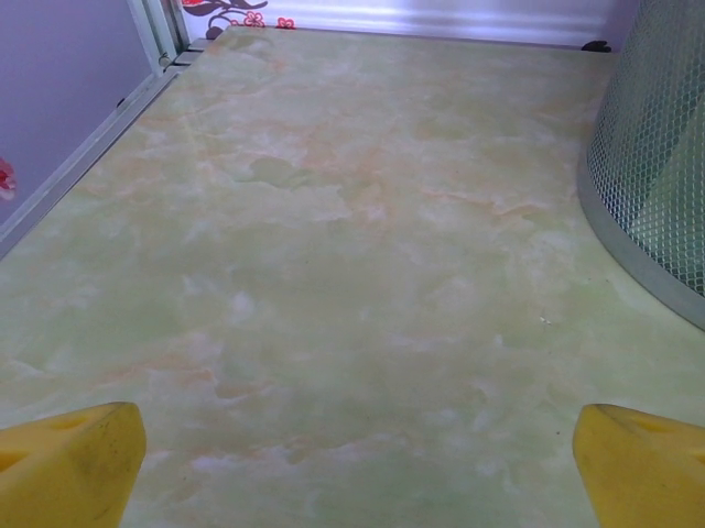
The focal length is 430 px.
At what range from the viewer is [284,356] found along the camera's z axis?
18.2cm

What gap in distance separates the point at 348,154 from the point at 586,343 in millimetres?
172

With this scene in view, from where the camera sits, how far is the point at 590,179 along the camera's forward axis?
24.0cm

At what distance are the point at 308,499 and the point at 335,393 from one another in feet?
0.129

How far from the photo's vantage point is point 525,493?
147 millimetres

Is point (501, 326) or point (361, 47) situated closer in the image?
point (501, 326)

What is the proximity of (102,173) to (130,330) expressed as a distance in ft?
0.417

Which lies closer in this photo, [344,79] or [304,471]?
[304,471]

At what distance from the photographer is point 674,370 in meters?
0.176

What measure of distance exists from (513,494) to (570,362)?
0.061m

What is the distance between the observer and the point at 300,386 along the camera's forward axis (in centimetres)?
17.3

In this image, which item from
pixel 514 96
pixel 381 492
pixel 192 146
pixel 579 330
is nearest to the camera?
pixel 381 492

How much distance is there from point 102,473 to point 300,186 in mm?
196

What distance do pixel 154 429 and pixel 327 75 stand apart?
287 millimetres

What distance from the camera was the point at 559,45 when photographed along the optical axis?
0.382 meters

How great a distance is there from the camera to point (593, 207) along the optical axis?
9.19 inches

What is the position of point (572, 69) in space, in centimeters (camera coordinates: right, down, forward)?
(17.9, -15.8, 34.9)

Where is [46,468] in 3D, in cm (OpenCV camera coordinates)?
(-4.6, 3.1, 6.4)

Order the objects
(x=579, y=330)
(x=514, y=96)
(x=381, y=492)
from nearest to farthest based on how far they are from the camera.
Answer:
(x=381, y=492), (x=579, y=330), (x=514, y=96)

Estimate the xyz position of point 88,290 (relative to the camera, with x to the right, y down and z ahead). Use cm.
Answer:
(-12.7, 1.3, 20.6)

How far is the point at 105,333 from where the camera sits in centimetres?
19.1

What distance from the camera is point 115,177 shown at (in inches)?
10.38

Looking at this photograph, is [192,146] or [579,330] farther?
[192,146]
